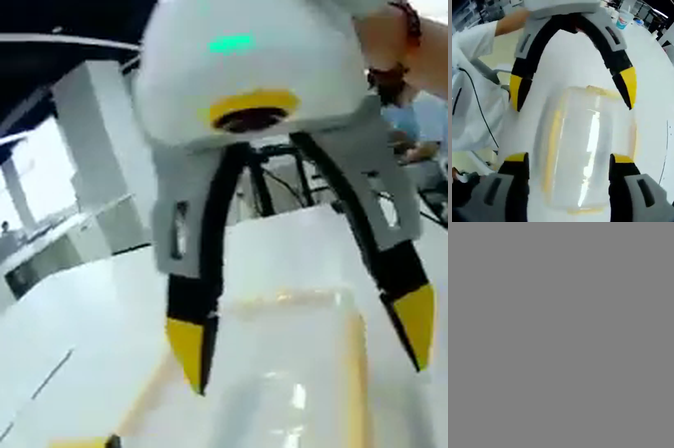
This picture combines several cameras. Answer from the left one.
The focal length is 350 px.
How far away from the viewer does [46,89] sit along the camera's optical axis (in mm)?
4157

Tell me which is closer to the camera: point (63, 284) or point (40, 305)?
point (40, 305)

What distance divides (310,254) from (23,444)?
1.569ft

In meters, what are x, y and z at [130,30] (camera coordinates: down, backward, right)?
(-2.443, -3.776, -1.284)

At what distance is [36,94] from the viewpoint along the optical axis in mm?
4127

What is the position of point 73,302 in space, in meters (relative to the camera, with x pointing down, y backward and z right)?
(0.164, -0.731, -0.355)

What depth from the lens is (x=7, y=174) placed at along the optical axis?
480.9 cm

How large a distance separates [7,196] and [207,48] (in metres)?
5.941

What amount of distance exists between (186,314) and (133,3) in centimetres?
412.6

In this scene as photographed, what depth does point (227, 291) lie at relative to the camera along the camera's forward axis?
494 mm

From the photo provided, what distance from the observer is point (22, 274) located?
2.703m

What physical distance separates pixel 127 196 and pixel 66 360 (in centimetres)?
375.1

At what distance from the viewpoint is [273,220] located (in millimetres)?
754

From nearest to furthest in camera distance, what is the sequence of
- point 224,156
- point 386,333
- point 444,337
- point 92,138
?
point 224,156, point 444,337, point 386,333, point 92,138

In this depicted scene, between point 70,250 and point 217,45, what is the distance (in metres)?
3.037

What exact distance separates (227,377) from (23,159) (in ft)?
18.710

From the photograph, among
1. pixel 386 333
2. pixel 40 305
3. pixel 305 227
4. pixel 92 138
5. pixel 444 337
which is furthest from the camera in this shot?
pixel 92 138

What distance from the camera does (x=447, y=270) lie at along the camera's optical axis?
0.333m

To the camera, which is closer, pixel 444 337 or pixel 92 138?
pixel 444 337

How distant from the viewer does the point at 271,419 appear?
236 millimetres

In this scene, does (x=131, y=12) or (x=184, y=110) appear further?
(x=131, y=12)

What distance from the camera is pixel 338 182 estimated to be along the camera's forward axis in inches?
5.39

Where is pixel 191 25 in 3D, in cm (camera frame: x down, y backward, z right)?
(-5.1, -7.9, -1.1)
